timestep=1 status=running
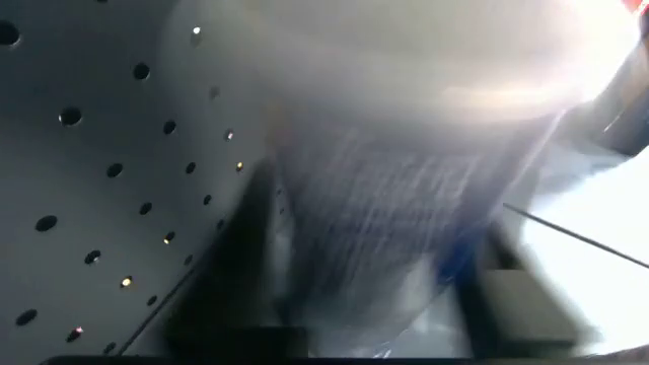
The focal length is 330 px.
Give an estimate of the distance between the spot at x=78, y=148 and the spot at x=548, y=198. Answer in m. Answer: 0.321
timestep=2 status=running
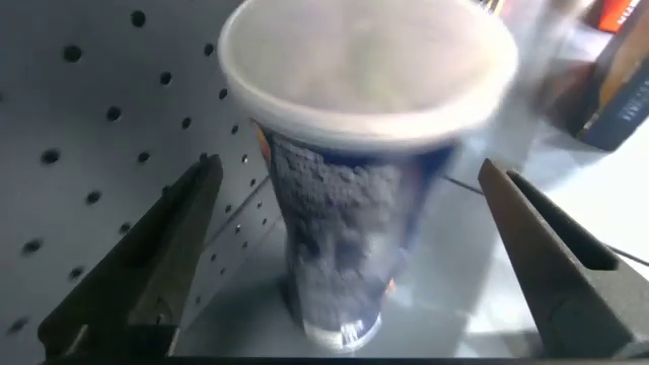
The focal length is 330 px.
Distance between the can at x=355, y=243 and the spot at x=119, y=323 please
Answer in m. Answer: 0.062
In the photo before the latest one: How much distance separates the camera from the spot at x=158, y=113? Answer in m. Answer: 0.121
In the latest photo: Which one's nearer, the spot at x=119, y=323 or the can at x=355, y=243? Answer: spot at x=119, y=323
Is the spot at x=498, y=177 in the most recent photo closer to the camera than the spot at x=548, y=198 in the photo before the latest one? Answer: yes
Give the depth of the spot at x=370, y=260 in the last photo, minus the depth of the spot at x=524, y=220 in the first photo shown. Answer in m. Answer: -0.158
